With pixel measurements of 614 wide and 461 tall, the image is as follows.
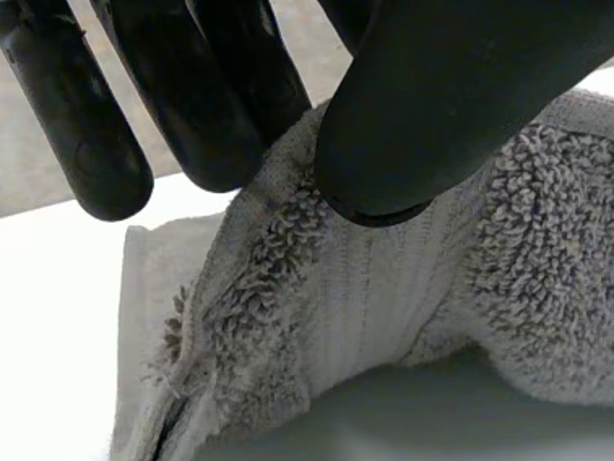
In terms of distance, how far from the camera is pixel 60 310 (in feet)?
1.370

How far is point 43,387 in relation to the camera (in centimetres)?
33.6

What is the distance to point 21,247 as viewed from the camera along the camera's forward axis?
0.538 m

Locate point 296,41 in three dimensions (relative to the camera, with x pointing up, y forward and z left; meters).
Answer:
(0.192, 0.637, 0.011)

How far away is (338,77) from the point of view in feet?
2.163

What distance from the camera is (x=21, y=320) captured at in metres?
0.412

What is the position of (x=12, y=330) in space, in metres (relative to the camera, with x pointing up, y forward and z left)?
(-0.063, 0.402, 0.186)

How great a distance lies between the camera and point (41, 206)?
2.079 ft

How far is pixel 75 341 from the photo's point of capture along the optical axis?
37.8 cm

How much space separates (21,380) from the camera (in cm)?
34.5

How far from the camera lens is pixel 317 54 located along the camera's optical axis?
0.646 meters
